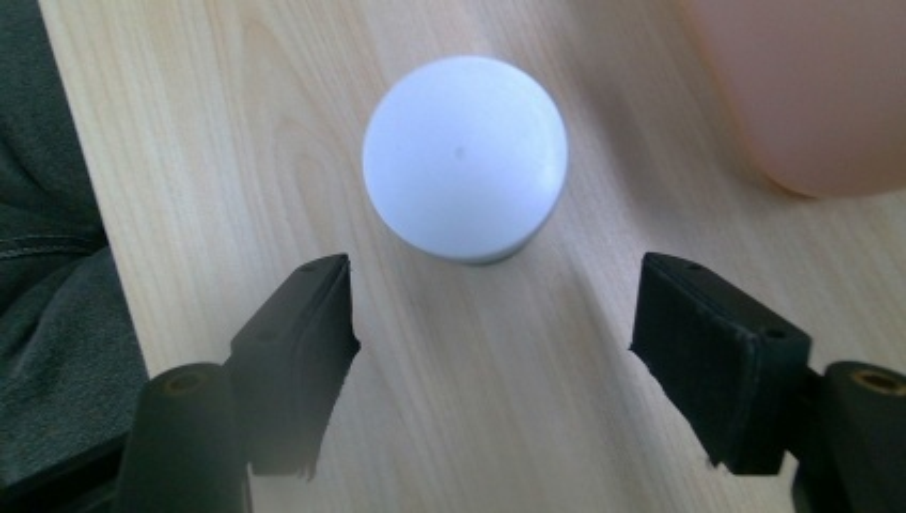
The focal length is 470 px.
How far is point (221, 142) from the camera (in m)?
0.154
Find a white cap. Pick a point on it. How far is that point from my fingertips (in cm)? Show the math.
Where the fingertips would meet: at (489, 283), depth ≈ 11.2 cm
White cap: at (464, 154), depth ≈ 8.9 cm
Forward = object depth - fingertip depth = 8.9 - 11.2 = -2.3 cm
Right of the fingertips ≈ -0.6 cm
Down from the fingertips ≈ -2.6 cm
Straight-line distance = √(forward² + right² + down²) = √((-2.3)² + (-0.6)² + (-2.6)²) = 3.5 cm
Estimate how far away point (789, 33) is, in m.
0.120
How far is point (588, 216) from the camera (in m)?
0.140
